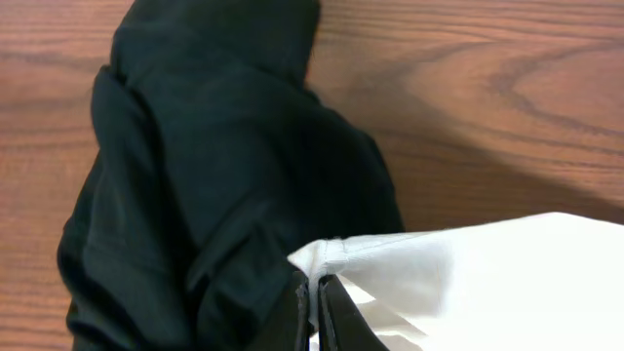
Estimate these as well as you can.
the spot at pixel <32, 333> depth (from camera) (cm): 22.8
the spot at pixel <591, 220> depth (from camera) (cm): 19.6
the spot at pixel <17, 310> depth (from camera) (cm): 23.3
